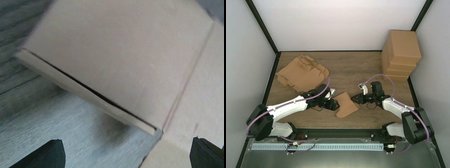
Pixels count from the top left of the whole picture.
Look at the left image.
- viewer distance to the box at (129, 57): 12.0 cm
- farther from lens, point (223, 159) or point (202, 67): point (202, 67)
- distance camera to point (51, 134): 16.2 cm
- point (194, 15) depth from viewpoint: 13.9 cm
